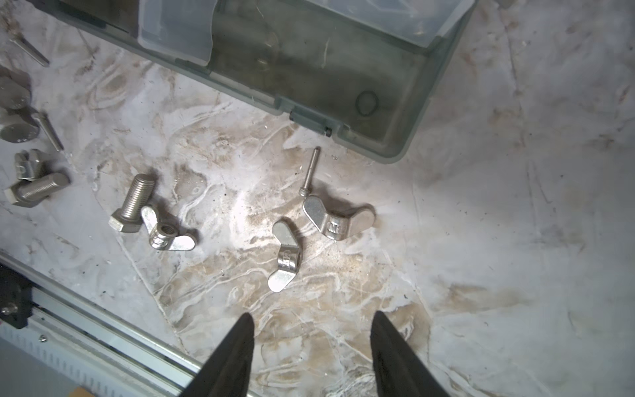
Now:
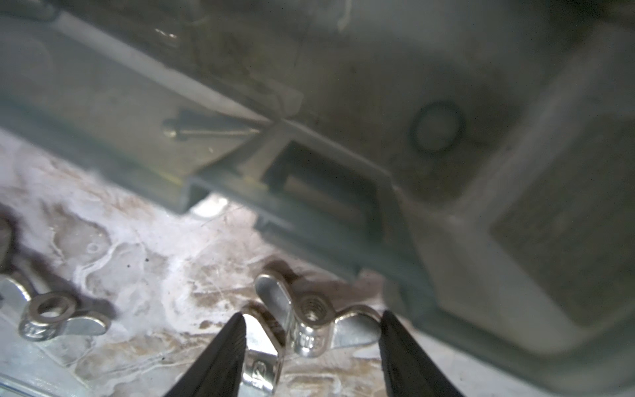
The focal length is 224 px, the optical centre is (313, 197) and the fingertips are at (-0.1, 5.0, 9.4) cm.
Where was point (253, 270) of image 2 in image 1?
[284, 193]
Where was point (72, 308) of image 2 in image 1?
[176, 233]
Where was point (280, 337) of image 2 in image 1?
[300, 242]
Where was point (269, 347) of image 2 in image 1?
[294, 243]
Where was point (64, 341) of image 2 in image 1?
[160, 269]
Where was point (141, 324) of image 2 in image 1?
[213, 245]
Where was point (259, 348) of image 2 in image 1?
[287, 242]
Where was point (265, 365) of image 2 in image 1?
[290, 250]
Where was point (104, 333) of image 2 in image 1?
[190, 254]
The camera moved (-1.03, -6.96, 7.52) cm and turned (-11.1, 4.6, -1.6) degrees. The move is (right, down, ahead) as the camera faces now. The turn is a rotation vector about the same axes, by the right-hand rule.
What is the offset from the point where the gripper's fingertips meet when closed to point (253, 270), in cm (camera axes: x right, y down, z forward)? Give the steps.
Match in image 1: (284, 193)
Lens distortion: small
Without the rotation = (284, 193) rotated by (11.1, -4.6, 1.6) degrees = (265, 147)
Shift in y = 147 - 270 = -123 px
Pixels from centre = 147 - 197 = -50 px
Depth = (focal length · move down - pixels from centre · move ahead) / shift = (224 · (-6.96) - (-50) · 7.52) / (-123) = (-1559.04 - (-376)) / (-123) = -1183.04 / (-123) = 9.6 cm
Right of the camera ≈ -2.6 cm
Down from the camera ≈ 2.9 cm
Offset = (right, down, depth) - fingertips = (-2.6, 2.9, 9.6) - (-0.1, 5.0, 9.4) = (-2.5, -2.1, 0.2) cm
Between the fingers? no
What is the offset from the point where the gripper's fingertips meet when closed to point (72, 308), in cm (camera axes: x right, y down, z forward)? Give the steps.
Match in image 1: (176, 233)
Lens distortion: small
Without the rotation = (176, 233) rotated by (11.1, -4.6, 1.6) degrees = (151, 186)
Shift in y = 186 - 308 = -122 px
Pixels from centre = 186 - 197 = -11 px
Depth = (focal length · move down - pixels from centre · move ahead) / shift = (224 · (-6.96) - (-11) · 7.52) / (-122) = (-1559.04 - (-82.72)) / (-122) = -1476.32 / (-122) = 12.1 cm
Right of the camera ≈ -13.1 cm
Down from the camera ≈ 5.7 cm
Offset = (right, down, depth) - fingertips = (-13.1, 5.7, 12.1) - (-0.1, 5.0, 9.4) = (-13.0, 0.7, 2.7) cm
Between the fingers? no
